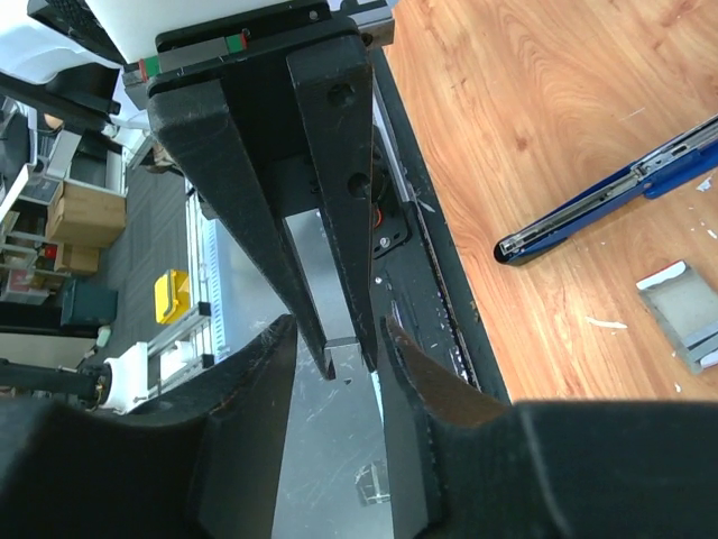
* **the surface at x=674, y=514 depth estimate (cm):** 2.9
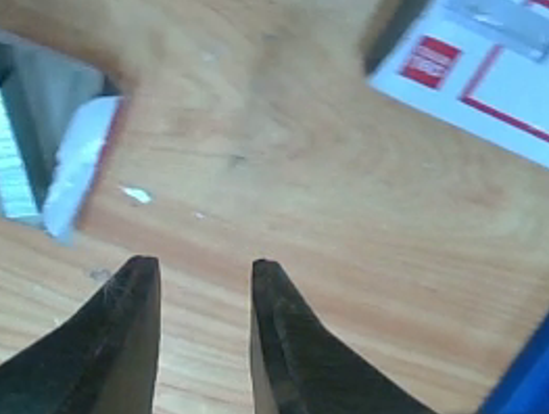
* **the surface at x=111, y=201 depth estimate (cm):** 19.9
